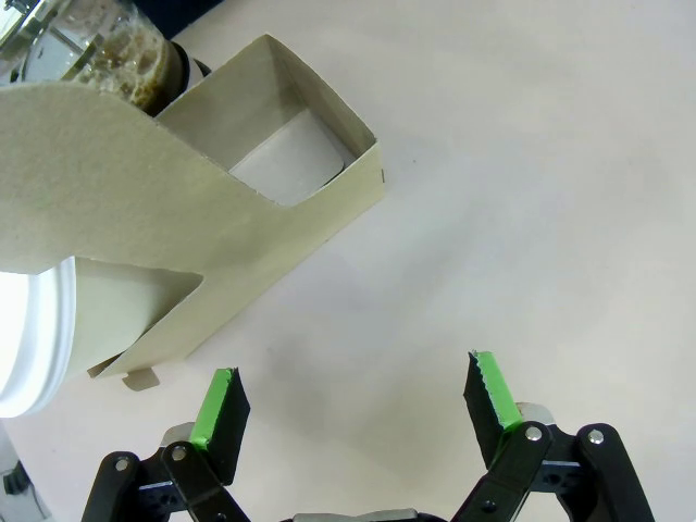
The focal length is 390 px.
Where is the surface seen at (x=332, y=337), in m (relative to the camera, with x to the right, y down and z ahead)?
(-0.010, 0.044, 0.242)

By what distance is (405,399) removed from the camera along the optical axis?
23.3cm

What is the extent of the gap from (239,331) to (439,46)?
24.5cm

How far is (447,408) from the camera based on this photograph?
22.8 centimetres

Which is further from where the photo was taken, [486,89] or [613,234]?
[486,89]

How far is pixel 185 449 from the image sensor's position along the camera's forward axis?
3.52 inches

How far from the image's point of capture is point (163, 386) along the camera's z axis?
254 millimetres

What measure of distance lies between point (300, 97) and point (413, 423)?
0.719 ft

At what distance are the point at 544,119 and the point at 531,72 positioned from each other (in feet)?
0.13

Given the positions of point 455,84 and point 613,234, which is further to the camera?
point 455,84

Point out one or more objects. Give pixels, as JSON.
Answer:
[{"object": "white lidded cup", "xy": [39, 326]}, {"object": "brown cardboard carrier", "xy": [218, 195]}]

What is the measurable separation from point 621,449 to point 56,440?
0.40 metres

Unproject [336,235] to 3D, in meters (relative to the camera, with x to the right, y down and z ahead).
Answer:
(-0.007, -0.020, 0.247)

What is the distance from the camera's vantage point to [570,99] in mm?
234

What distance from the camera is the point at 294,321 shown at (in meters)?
0.25

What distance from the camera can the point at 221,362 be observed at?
0.25 meters

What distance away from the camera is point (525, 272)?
0.23 meters
